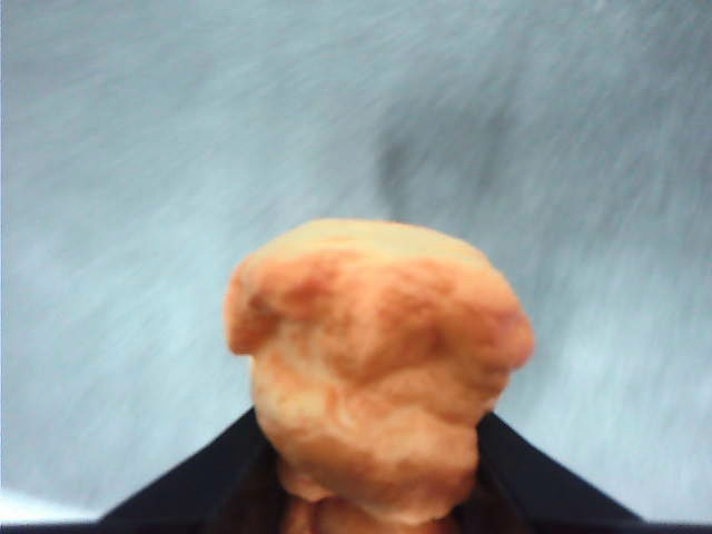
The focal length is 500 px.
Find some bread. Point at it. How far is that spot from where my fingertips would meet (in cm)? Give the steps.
Where the fingertips would meet: pixel (368, 385), depth ≈ 12.3 cm
Bread: pixel (384, 334), depth ≈ 7.4 cm
Ahead = object depth - fingertip depth = 7.4 - 12.3 = -4.9 cm
Right of the fingertips ≈ 0.2 cm
Down from the fingertips ≈ -1.9 cm
Total distance = sqrt(ahead^2 + right^2 + down^2) = sqrt((-4.9)^2 + 0.2^2 + (-1.9)^2) = 5.3 cm
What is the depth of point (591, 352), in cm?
15.9
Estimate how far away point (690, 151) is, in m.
0.139
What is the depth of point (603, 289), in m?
0.153
